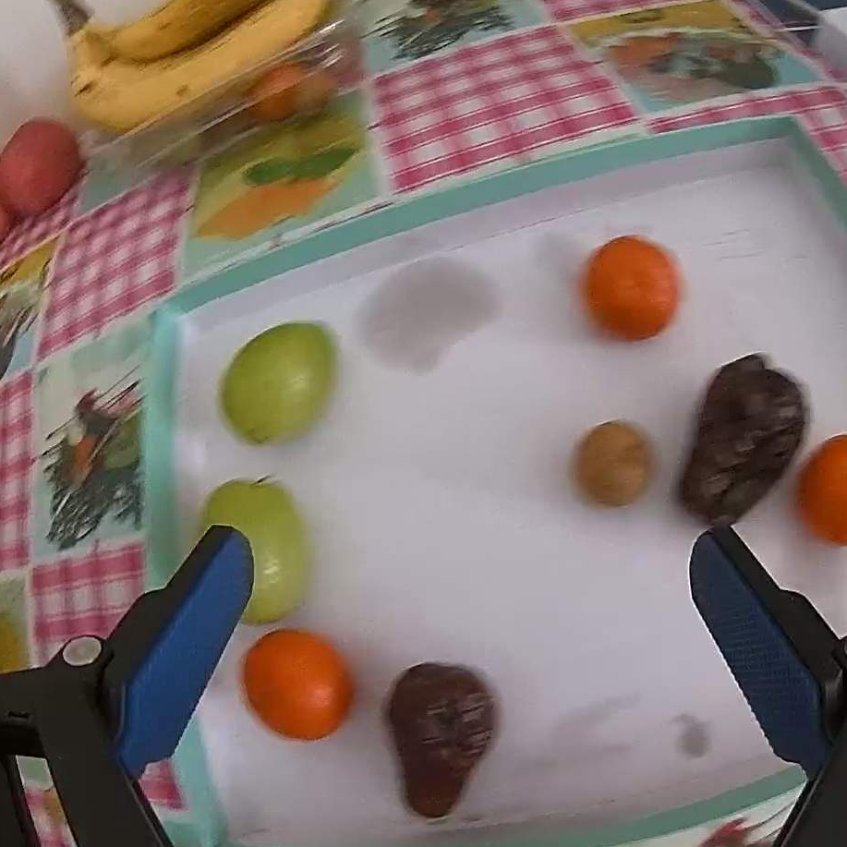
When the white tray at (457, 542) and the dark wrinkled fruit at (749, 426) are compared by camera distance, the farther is the white tray.
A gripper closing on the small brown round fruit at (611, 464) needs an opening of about 0.024 metres.
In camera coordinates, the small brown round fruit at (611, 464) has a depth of 0.160 metres.
